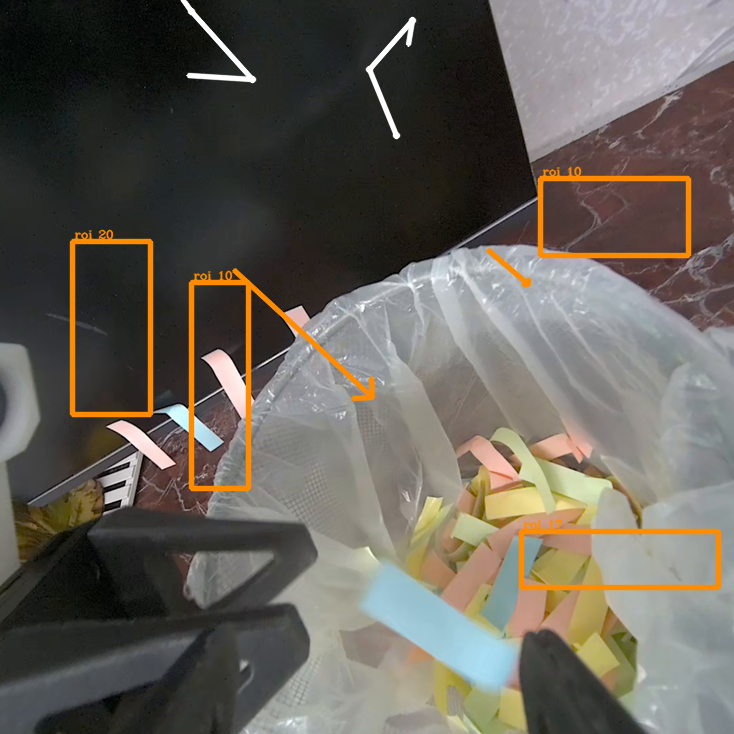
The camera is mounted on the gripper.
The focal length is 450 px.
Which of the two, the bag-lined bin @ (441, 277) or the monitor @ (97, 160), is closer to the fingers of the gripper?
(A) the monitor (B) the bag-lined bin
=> B
